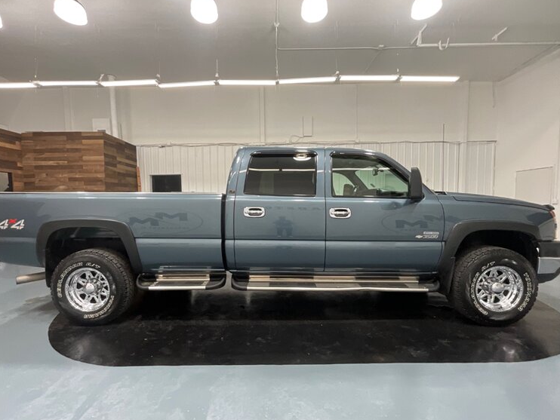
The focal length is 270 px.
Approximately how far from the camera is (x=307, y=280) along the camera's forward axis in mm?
2725

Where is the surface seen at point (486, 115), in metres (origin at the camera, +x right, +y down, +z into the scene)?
(5.94, -2.71, 7.92)

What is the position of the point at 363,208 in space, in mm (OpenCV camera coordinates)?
(834, -12, 2714)

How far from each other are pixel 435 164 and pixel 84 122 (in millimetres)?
10326

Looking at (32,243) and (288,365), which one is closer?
(288,365)

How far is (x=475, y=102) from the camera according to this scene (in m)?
7.95

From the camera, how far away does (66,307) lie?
266 cm

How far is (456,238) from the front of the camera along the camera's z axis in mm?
2721

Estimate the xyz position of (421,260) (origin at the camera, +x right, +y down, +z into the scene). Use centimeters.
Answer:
(144, 52, 276)

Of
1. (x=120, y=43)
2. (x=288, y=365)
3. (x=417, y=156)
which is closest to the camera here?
(x=288, y=365)

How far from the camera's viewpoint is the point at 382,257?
9.02 ft

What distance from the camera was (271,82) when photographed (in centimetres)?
515

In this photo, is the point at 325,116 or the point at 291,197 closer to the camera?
the point at 291,197

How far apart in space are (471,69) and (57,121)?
1160 cm

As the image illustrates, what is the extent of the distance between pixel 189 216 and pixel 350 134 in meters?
6.49

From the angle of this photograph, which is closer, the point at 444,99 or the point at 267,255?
the point at 267,255

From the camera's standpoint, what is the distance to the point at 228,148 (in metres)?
7.86

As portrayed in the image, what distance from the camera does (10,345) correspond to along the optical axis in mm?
2398

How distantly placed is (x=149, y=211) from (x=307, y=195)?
1587 millimetres

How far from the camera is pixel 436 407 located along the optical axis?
1730mm

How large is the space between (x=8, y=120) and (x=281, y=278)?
9387 mm

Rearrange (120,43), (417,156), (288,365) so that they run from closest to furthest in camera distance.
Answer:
(288,365), (120,43), (417,156)

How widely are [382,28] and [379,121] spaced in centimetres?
291
